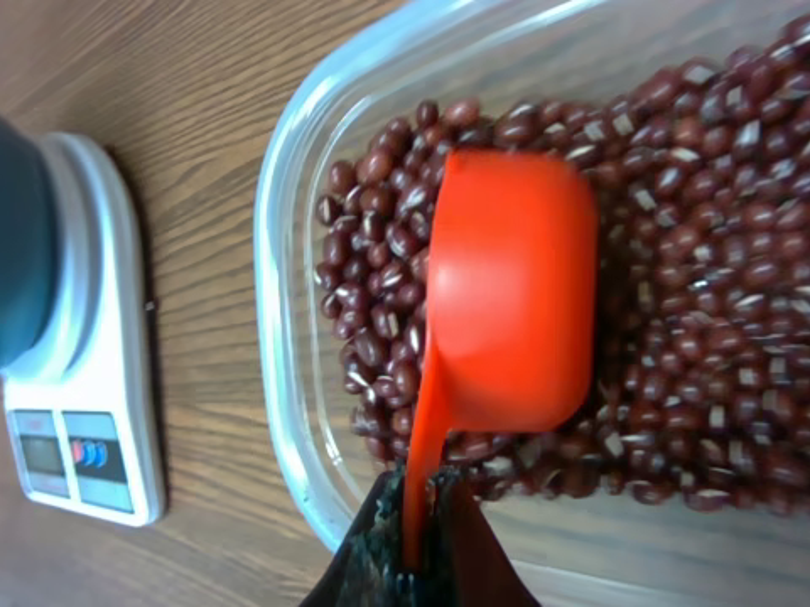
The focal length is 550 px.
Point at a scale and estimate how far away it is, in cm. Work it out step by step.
Location: (76, 381)
Endpoints: (54, 133), (90, 514)
Span in the image = sqrt((90 - 54)^2 + (514 - 133)^2) = 383 px
Real span ≈ 21.3 cm
Depth = focal length * real span / span in the image = 550 * 21.3 / 383 = 30.6 cm
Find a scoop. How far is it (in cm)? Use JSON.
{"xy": [512, 258], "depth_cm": 9.5}
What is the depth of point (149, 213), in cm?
29.7
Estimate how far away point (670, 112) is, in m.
0.116
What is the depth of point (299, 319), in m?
0.128
